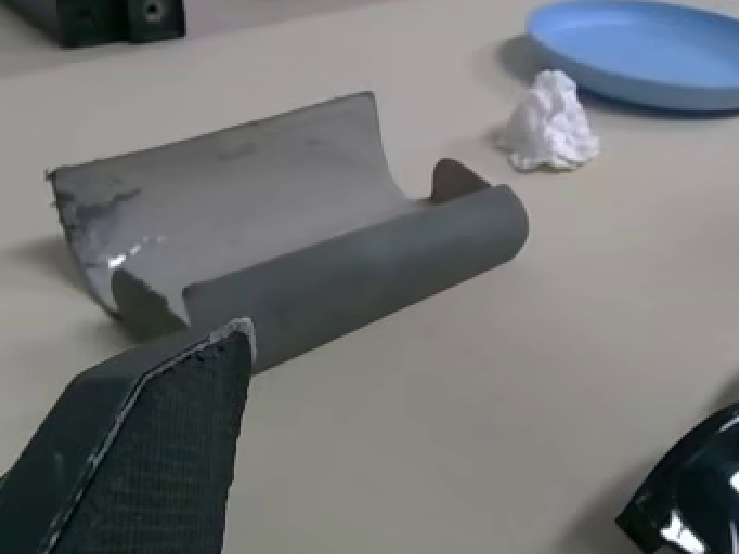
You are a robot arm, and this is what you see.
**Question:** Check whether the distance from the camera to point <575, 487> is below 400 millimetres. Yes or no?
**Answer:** Yes

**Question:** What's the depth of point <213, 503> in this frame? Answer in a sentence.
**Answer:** Point <213, 503> lies at roughly 9.1 centimetres from the camera.

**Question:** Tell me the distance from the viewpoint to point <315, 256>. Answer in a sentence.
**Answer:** From where the picture was taken, point <315, 256> is about 30.0 centimetres away.

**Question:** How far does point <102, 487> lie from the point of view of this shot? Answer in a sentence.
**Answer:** Point <102, 487> is at a depth of 6.8 centimetres.

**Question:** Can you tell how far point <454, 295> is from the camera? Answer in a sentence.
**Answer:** The depth of point <454, 295> is 33.0 centimetres.

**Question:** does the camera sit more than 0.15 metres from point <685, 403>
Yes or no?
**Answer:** Yes

